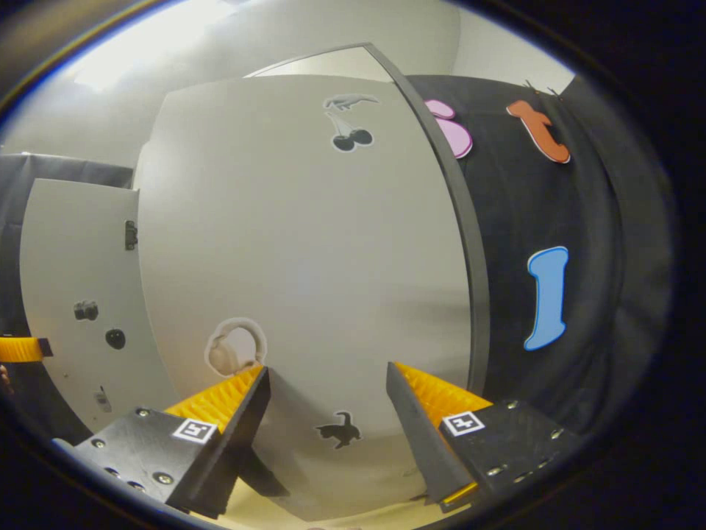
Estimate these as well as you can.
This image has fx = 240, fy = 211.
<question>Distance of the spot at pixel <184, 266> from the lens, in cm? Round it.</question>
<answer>The depth is 12 centimeters.</answer>
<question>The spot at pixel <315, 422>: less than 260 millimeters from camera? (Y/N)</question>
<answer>Y</answer>
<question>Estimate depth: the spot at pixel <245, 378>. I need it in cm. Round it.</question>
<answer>Close to 11 centimeters.</answer>
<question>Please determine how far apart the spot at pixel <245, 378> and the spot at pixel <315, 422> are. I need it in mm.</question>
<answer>The distance is about 69 millimeters.</answer>
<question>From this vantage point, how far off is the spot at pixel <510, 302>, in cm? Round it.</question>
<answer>Roughly 48 centimeters.</answer>
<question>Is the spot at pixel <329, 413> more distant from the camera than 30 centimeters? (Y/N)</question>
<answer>N</answer>
